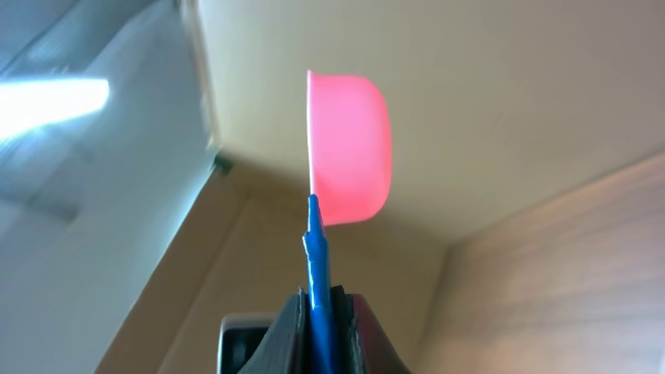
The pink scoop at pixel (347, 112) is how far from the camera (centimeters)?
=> 13
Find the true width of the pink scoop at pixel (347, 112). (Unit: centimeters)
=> 3
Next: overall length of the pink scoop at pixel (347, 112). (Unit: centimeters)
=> 6
